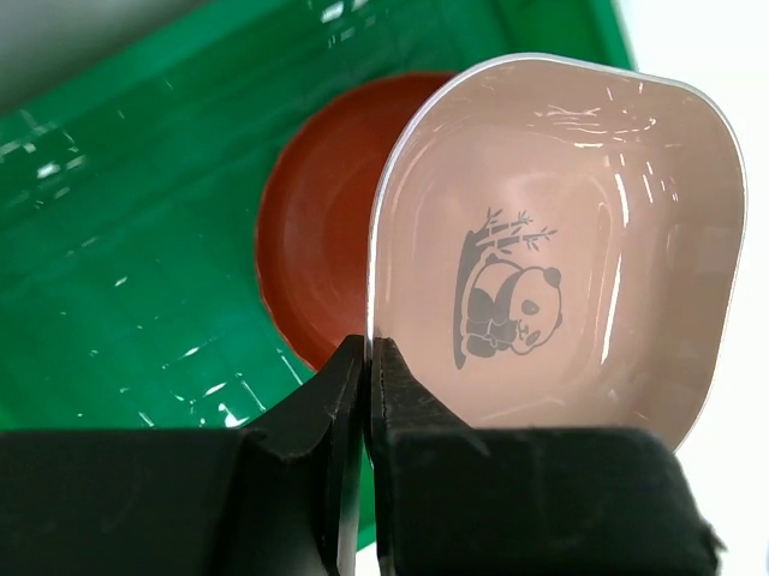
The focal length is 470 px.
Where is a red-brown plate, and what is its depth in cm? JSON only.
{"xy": [315, 258], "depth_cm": 24.1}
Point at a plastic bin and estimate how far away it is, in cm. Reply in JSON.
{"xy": [120, 240], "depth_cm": 23.8}
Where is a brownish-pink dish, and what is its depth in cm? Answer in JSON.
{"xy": [553, 240], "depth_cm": 19.5}
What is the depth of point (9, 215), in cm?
22.6
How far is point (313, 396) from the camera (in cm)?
9.4
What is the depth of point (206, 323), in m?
0.256
